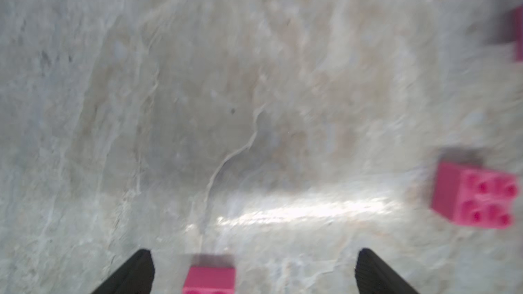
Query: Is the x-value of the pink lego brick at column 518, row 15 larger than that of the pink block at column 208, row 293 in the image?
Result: Yes
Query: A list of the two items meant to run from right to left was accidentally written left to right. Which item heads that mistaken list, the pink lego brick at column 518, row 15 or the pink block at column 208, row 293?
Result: The pink block
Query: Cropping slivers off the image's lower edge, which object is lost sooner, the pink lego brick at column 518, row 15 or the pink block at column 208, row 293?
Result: The pink block
